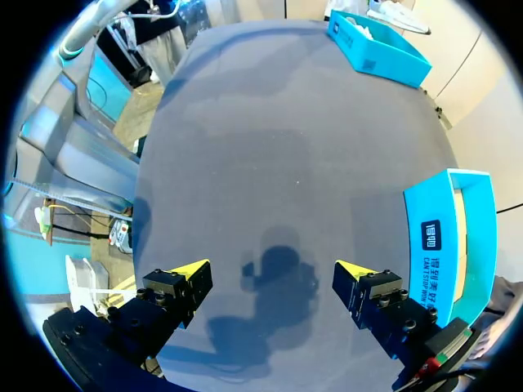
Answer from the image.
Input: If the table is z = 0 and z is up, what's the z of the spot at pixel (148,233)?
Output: About 0.0 centimeters.
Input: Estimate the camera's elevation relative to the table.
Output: About 30.8 centimeters.
